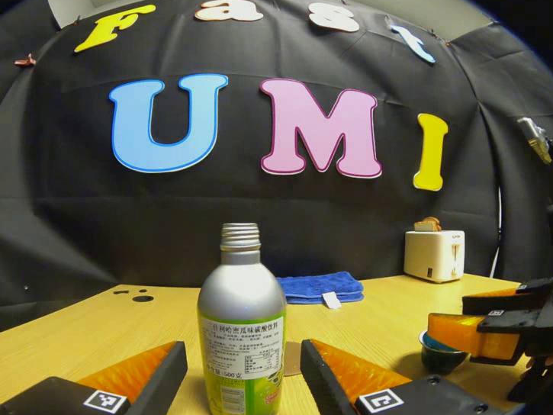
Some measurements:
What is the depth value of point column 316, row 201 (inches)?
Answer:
approx. 18.9 inches
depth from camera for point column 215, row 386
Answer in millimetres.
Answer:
approx. 105 millimetres
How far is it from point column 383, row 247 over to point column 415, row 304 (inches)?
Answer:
approx. 8.2 inches
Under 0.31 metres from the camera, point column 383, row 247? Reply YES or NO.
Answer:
NO
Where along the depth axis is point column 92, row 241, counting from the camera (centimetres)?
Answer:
approx. 39.1 centimetres
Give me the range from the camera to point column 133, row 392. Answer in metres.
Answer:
approx. 0.059 metres
